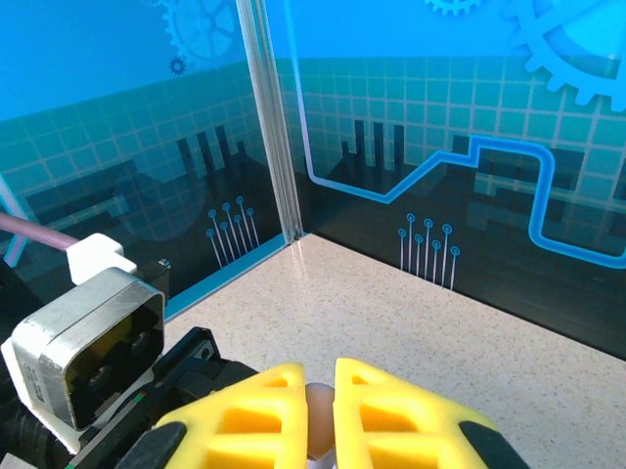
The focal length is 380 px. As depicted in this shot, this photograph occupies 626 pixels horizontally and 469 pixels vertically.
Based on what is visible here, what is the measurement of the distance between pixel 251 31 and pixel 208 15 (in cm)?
8.7

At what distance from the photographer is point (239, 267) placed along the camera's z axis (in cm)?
88.6

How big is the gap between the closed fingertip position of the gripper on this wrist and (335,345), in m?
0.565

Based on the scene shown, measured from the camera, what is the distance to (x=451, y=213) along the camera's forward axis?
0.651 meters

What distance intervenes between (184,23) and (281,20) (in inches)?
7.10

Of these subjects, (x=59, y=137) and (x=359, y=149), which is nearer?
(x=59, y=137)

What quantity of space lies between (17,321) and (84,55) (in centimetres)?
55.9

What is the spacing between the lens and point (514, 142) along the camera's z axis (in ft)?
1.732

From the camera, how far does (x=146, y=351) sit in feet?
0.500

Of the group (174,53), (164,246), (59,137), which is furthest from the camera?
(164,246)

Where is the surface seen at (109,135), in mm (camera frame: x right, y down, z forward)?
(-346, -174, 641)

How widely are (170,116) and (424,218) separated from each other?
1.651 ft

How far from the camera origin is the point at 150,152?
698mm

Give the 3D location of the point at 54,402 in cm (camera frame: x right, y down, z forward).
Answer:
(-8.5, 5.3, 12.3)

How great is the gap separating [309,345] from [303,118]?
0.463 m

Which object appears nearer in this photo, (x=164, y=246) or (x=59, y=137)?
(x=59, y=137)

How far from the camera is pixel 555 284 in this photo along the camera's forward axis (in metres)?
0.573

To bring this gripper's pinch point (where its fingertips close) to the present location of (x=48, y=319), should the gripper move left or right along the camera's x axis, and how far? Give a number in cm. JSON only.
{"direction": "left", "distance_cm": 8.4}

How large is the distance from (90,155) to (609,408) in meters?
0.844

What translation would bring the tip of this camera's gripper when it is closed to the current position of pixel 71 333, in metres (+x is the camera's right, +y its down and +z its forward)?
(-0.076, -0.005, 0.023)

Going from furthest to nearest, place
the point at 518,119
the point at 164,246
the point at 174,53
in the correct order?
1. the point at 164,246
2. the point at 174,53
3. the point at 518,119

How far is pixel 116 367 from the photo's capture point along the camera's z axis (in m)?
0.138

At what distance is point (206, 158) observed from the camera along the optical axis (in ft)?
2.568

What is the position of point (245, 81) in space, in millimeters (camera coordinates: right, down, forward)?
(-142, -325, 791)

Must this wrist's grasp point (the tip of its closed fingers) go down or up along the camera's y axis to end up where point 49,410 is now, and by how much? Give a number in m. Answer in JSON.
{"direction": "down", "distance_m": 0.024}

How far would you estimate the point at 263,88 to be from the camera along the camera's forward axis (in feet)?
2.647

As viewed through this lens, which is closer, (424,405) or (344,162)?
(424,405)
